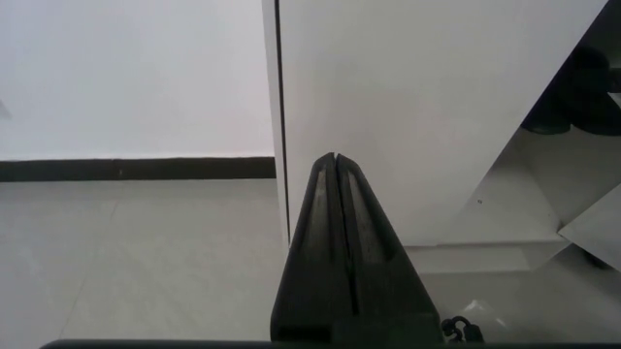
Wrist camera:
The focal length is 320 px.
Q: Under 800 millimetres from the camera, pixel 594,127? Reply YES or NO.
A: YES
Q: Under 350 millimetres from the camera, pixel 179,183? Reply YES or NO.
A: NO
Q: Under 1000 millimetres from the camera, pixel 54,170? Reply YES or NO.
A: YES
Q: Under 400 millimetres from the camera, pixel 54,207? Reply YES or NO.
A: NO
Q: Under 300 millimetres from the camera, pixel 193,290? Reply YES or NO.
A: NO
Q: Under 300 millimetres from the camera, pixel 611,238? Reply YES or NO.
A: NO
